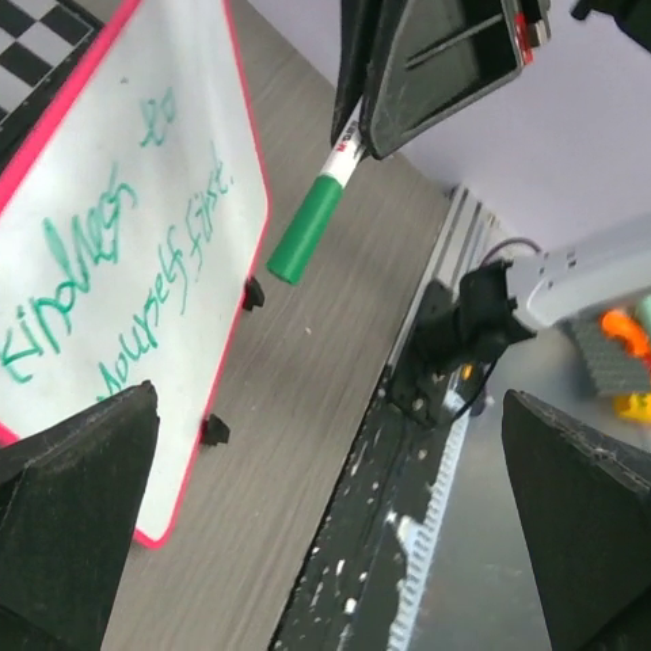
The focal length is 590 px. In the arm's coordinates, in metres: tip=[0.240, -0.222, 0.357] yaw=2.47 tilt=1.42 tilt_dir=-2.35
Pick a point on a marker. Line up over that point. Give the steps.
Marker: at (288, 263)
Spot straight below the gripper: (53, 559)
Offset right in the picture ≈ -0.002 m
Offset up in the picture ≈ 0.054 m
Picture right, in the arm's axes = (cos(yaw), sin(yaw)) = (cos(2.47), sin(2.47)) = (-0.783, 0.622)
Picture up, in the arm's axes = (-sin(yaw), cos(yaw)) = (-0.622, -0.783)
Move = offset right × picture right + offset up × picture up = -0.002 × (-0.783, 0.622) + 0.054 × (-0.622, -0.783) = (-0.032, -0.044) m
New position = tip + move = (0.240, -0.222) + (-0.032, -0.044) = (0.208, -0.266) m
Length of the move = √((-0.032)² + (-0.044)²) = 0.054 m
Lined up already (within 0.02 m)? 0.054 ≥ 0.02, so no
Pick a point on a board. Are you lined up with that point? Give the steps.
Board: at (80, 301)
Spot straight below the gripper: (53, 559)
Offset right in the picture ≈ -0.044 m (measured in the arm's xy plane; from this camera angle, the point appears right of the landing spot)
Offset up in the picture ≈ 0.097 m
Picture right, in the arm's axes = (cos(yaw), sin(yaw)) = (cos(2.47), sin(2.47)) = (-0.783, 0.622)
Picture up, in the arm's axes = (-sin(yaw), cos(yaw)) = (-0.622, -0.783)
Move = offset right × picture right + offset up × picture up = -0.044 × (-0.783, 0.622) + 0.097 × (-0.622, -0.783) = (-0.026, -0.103) m
New position = tip + move = (0.240, -0.222) + (-0.026, -0.103) = (0.214, -0.325) m
Length of the move = √((-0.026)² + (-0.103)²) = 0.106 m
Lined up (within 0.02 m)? 0.106 ≥ 0.02, so no
